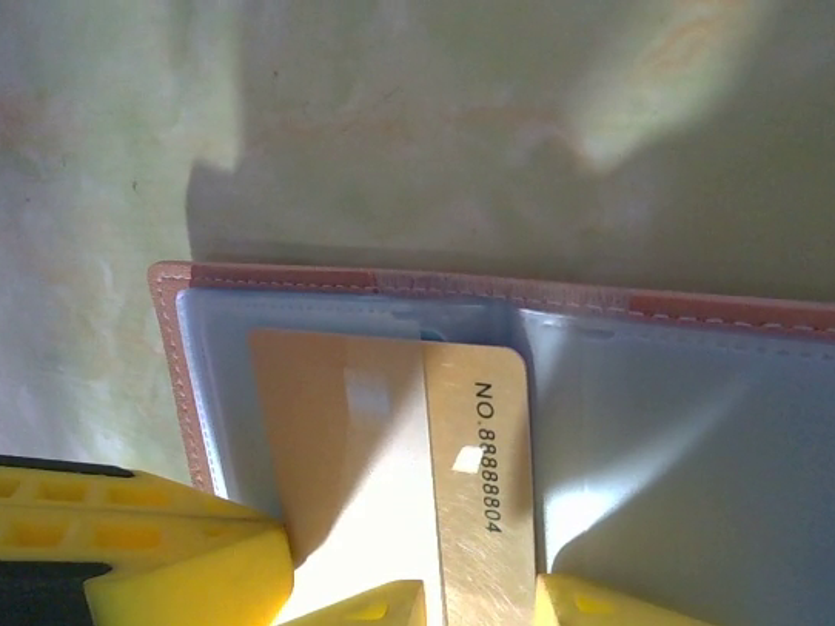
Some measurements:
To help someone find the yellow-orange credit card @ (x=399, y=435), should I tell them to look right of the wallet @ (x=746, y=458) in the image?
no

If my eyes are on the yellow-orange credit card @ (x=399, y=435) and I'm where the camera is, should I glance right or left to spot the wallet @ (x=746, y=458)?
right

